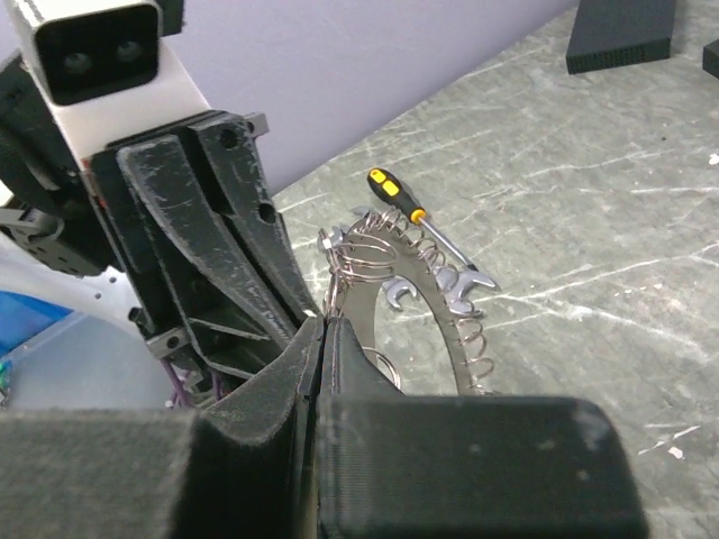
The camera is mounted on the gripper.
[INFO] the point at column 171, row 161 camera depth: 7.0 in
[INFO] the point at column 66, row 73 z distance from camera: 6.4 in
[INFO] closest to lens, the point at column 192, row 43 or the point at column 527, row 286: the point at column 527, row 286
